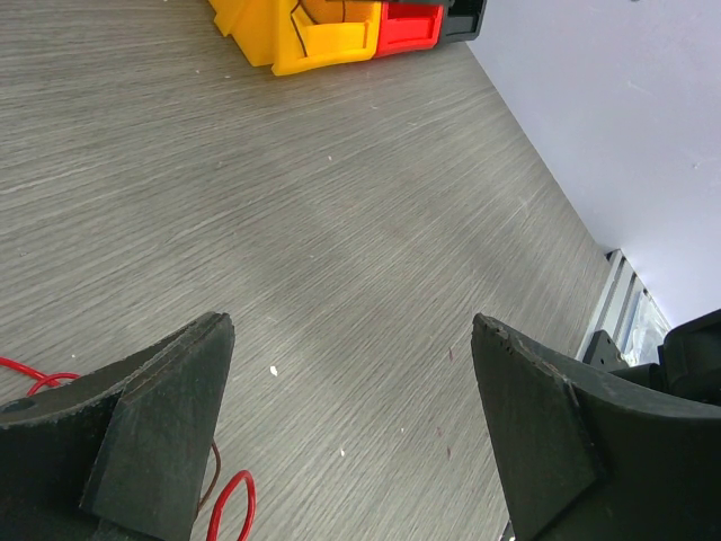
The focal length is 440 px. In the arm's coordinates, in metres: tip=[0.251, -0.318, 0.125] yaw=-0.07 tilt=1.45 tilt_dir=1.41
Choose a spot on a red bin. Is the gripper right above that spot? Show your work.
Red bin: pixel (409, 25)
Where the gripper would land: (230, 398)
Gap right in the image ≈ 0.100 m
Gap up in the image ≈ 0.351 m
Image right, in the arm's axes = (cos(yaw), sin(yaw)) = (cos(-0.07), sin(-0.07)) = (0.998, -0.070)
Image up, in the arm's axes = (-sin(yaw), cos(yaw)) = (0.070, 0.998)
Move = gap right × image right + gap up × image up = 0.100 × (0.998, -0.070) + 0.351 × (0.070, 0.998) = (0.124, 0.343) m
Target = tip + move = (0.251, -0.318) + (0.124, 0.343) = (0.375, 0.025) m
Length of the move = √(0.124² + 0.343²) = 0.365 m
Lined up (within 0.02 m)? 0.365 ≥ 0.02, so no
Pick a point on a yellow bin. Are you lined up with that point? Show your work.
Yellow bin: pixel (296, 36)
Where the gripper would land: (230, 398)
Gap right in the image ≈ -0.010 m, ignoring height (the point only appears right of the landing spot because of the viewpoint)
Gap up in the image ≈ 0.229 m
Image right, in the arm's axes = (cos(yaw), sin(yaw)) = (cos(-0.07), sin(-0.07)) = (0.998, -0.070)
Image up, in the arm's axes = (-sin(yaw), cos(yaw)) = (0.070, 0.998)
Move = gap right × image right + gap up × image up = -0.010 × (0.998, -0.070) + 0.229 × (0.070, 0.998) = (0.006, 0.229) m
Target = tip + move = (0.251, -0.318) + (0.006, 0.229) = (0.257, -0.089) m
Length of the move = √(0.006² + 0.229²) = 0.229 m
Lined up (within 0.02 m)? 0.229 ≥ 0.02, so no
